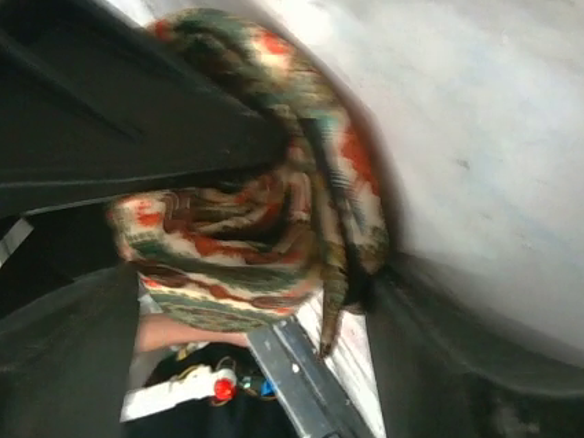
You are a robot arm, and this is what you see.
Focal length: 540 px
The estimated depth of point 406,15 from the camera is 8 cm.
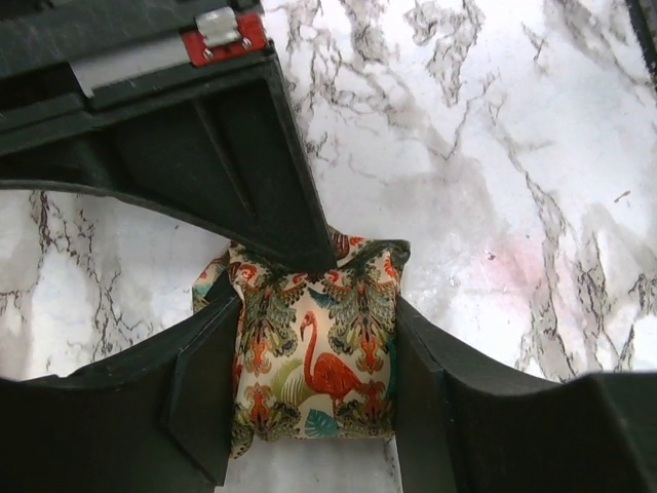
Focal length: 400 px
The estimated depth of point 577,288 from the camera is 18 cm.
